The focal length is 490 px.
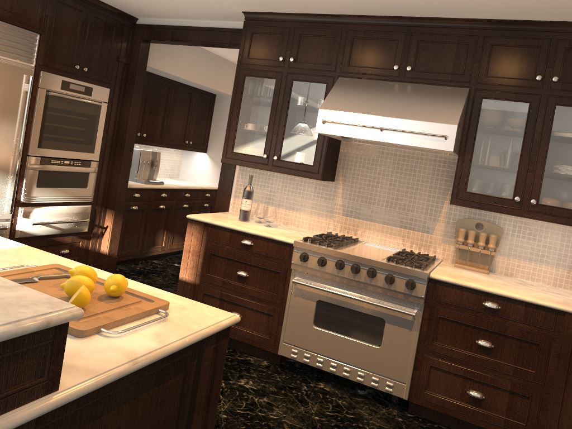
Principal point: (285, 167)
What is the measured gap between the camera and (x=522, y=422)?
282cm

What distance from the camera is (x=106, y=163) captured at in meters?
4.86

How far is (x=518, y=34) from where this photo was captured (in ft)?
10.5

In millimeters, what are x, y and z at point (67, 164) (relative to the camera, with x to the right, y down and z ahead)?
(-1959, -30, 4417)

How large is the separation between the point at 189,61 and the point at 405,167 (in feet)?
10.1

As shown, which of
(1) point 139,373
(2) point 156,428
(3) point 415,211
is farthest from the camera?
(3) point 415,211

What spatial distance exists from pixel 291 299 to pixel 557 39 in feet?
7.93

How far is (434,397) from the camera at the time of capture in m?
3.02

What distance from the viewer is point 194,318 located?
1598 mm

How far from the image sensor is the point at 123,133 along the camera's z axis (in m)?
4.92

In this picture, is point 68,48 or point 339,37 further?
point 68,48

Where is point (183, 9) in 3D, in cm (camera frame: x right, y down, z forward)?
(-89, -138, 429)

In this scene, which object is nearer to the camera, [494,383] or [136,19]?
[494,383]

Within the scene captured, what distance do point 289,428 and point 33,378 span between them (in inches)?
81.4

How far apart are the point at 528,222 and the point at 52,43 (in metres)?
3.95

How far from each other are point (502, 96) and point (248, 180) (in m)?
2.14

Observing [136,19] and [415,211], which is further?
[136,19]

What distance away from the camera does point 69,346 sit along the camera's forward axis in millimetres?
1251

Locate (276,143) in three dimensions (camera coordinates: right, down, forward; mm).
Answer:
(-73, -189, 3882)

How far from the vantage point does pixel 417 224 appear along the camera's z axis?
12.1ft

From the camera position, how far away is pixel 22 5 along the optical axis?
3.84m

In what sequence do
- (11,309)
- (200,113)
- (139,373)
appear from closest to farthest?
(11,309) → (139,373) → (200,113)

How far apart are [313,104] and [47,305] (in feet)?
9.69
